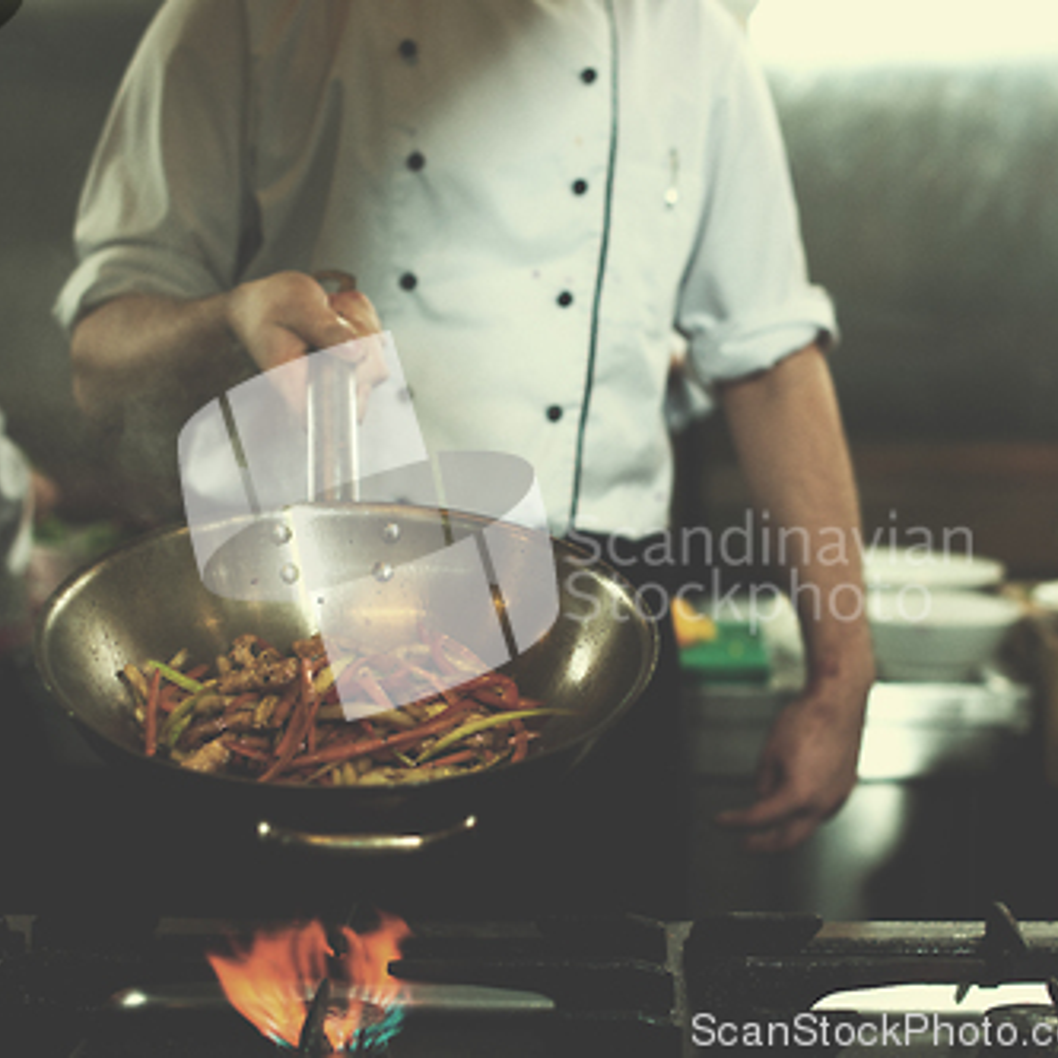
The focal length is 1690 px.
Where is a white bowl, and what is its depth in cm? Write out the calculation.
Location: (935, 633)
Edge pixels: (872, 633), (1018, 621)
Apparent size = sqrt((1018 - 872)**2 + (633 - 621)**2) = 146 px
Physical size ~ 13.7 cm
Distance from the camera = focal length * physical size / apparent size = 1690 * 13.7 / 146 = 158.6 cm
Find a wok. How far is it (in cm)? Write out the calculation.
Location: (373, 598)
Edge pixels: (36, 643), (652, 668)
Apparent size = sqrt((652 - 36)**2 + (668 - 643)**2) = 617 px
Physical size ~ 37.1 cm
Distance from the camera = focal length * physical size / apparent size = 1690 * 37.1 / 617 = 101.6 cm
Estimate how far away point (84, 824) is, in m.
1.434
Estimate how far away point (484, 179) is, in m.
1.249
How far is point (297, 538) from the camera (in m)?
1.069
